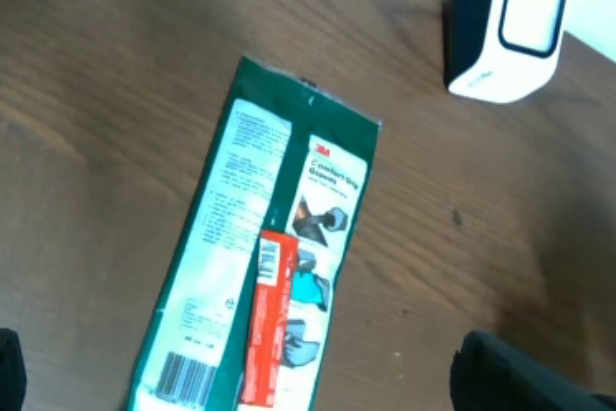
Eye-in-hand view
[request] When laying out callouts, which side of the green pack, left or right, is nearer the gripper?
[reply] left
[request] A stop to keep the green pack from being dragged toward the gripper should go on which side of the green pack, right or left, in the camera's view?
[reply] left
